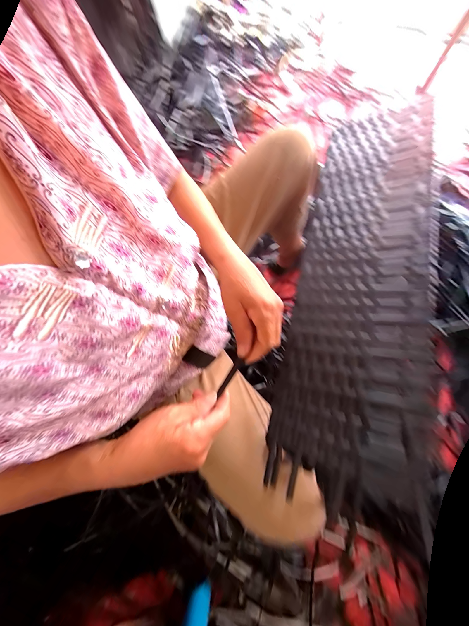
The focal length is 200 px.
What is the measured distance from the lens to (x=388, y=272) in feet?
1.029

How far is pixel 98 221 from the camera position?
6.24 inches

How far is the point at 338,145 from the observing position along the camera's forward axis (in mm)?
455

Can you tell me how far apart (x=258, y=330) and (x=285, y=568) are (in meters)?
0.792

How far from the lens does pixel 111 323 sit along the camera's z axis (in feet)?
0.548

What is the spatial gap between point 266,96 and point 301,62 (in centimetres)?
62.2

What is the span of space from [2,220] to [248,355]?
0.755 feet

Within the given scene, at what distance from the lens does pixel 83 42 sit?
0.150m

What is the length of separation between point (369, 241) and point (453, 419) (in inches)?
31.10

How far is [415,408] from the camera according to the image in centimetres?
24.3

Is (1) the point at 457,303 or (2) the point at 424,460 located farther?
(1) the point at 457,303

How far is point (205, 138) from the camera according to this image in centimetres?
104.9

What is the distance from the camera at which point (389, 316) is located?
29.0cm

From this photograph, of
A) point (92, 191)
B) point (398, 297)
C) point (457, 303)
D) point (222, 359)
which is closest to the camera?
point (92, 191)

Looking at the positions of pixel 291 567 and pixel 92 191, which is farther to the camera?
pixel 291 567

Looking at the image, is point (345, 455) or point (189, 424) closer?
point (189, 424)

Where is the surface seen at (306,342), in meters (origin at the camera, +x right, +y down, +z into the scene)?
(0.116, 0.048, 0.331)

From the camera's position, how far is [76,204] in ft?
0.478

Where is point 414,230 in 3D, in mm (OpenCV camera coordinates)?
(279, -127, 317)

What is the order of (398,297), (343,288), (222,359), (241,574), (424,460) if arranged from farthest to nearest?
(241,574), (222,359), (343,288), (398,297), (424,460)

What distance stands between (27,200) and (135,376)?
159 mm

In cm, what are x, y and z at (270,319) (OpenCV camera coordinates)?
(4.2, 0.7, 23.4)

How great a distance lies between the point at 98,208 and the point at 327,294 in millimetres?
323
